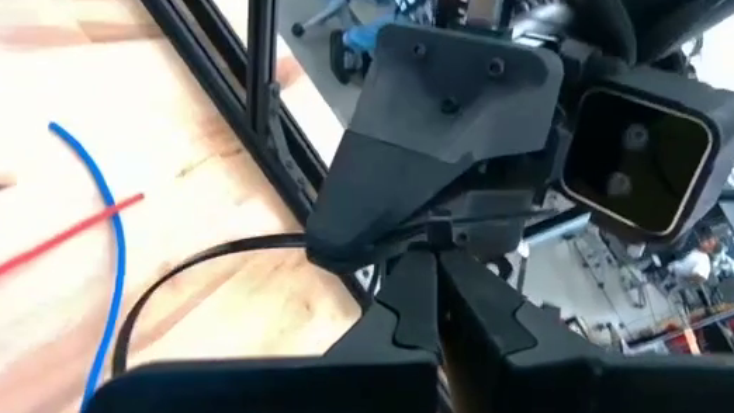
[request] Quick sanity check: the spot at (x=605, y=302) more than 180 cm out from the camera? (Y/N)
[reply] Y.
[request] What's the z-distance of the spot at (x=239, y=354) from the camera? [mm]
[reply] It's about 364 mm away.
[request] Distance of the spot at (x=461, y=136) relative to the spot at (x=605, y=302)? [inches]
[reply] 199.3 in or so.
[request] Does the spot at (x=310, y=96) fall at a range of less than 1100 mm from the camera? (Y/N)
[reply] Y.
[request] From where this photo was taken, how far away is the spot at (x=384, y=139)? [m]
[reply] It's 0.133 m away.
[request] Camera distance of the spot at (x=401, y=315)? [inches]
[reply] The depth is 2.8 in.
